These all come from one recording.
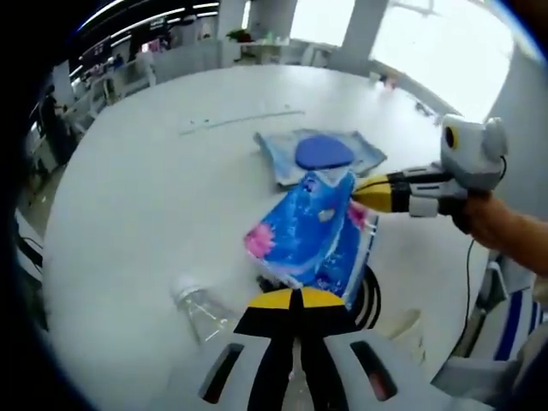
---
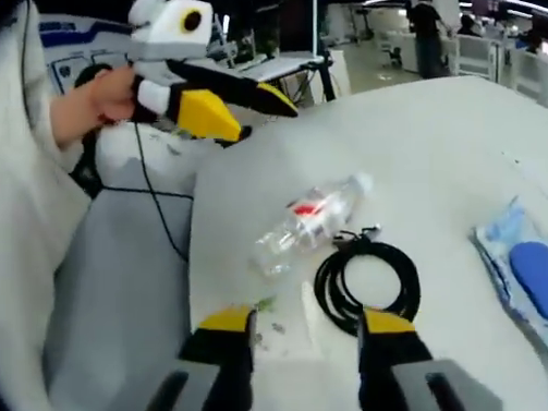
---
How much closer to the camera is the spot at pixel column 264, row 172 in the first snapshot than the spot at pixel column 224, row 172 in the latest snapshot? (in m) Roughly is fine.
0.23 meters
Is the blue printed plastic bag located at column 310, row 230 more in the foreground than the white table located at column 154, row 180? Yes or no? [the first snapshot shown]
yes
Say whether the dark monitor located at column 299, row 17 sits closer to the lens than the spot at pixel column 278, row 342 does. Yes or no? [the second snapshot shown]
no
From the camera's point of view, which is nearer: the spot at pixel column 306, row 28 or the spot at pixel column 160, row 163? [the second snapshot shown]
the spot at pixel column 306, row 28
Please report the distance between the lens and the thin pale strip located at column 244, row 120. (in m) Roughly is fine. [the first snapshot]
~0.34 meters
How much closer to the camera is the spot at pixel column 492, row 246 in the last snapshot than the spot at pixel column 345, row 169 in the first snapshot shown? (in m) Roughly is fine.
0.12 meters
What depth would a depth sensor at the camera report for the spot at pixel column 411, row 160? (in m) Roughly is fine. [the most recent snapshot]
~0.33 meters
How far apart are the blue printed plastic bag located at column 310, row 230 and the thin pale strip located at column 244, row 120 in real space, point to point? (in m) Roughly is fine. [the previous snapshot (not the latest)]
~0.29 meters
